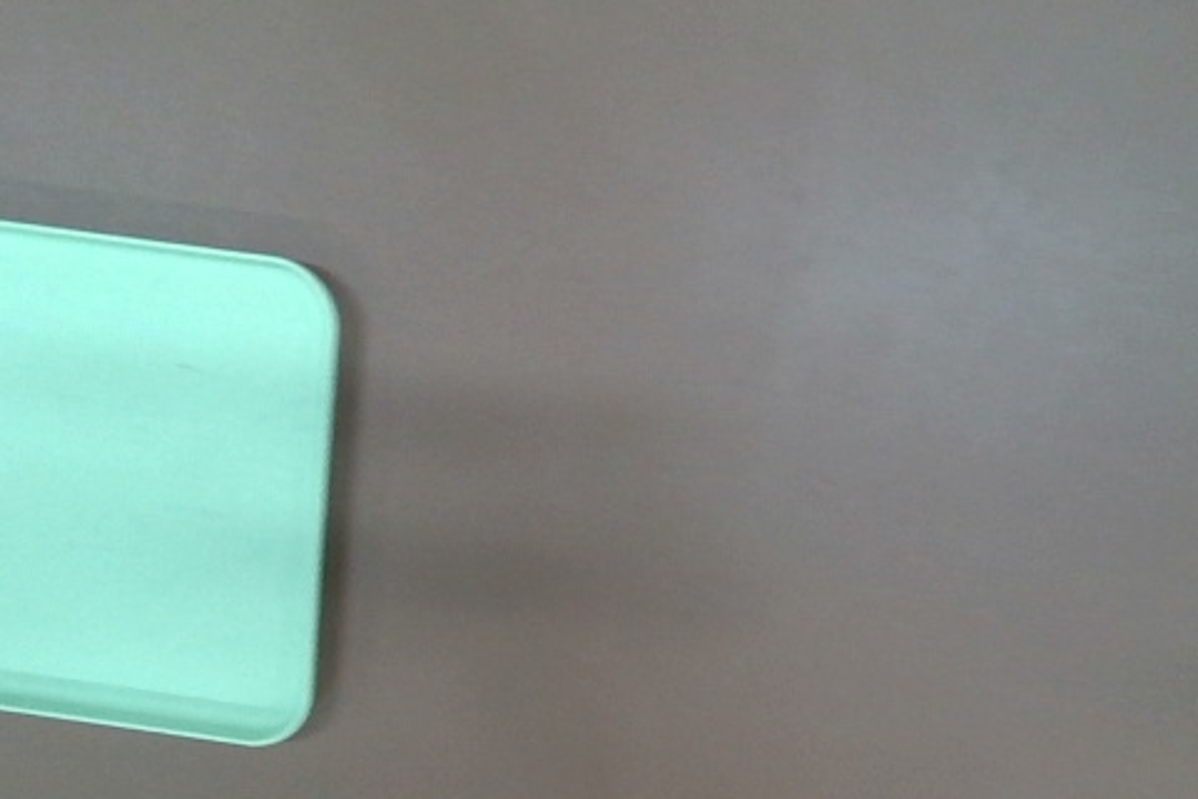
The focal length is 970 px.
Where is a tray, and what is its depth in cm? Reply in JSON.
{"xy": [95, 414], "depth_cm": 50.6}
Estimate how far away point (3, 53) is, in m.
0.475
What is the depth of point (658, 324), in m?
0.487
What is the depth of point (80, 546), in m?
0.520
